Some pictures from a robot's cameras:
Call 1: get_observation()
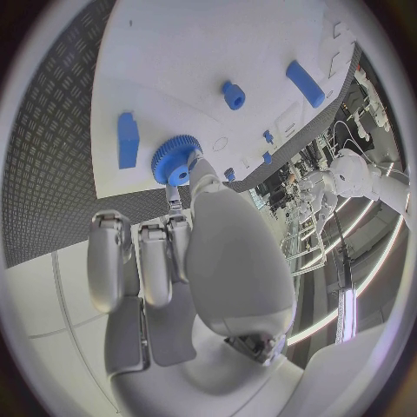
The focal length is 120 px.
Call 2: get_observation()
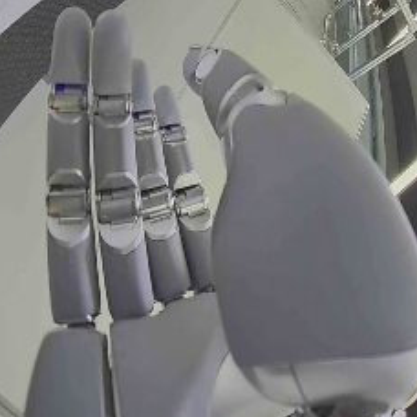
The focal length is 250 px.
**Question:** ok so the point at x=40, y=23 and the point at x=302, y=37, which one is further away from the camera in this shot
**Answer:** The point at x=302, y=37

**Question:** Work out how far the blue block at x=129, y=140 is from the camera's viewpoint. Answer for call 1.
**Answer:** 5.5 centimetres

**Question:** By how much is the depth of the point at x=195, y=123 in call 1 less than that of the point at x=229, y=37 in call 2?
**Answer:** 102.7 centimetres

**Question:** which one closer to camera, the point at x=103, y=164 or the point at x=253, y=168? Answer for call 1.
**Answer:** The point at x=103, y=164

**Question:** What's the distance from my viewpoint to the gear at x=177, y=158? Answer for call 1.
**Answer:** 11.3 centimetres

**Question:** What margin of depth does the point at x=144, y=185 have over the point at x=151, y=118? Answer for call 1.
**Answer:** 7.1 centimetres

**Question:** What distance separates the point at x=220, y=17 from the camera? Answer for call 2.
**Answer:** 111.7 centimetres

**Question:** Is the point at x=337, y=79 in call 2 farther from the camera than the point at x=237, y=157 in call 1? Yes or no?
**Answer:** Yes

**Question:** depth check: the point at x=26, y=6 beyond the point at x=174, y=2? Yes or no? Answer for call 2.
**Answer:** No

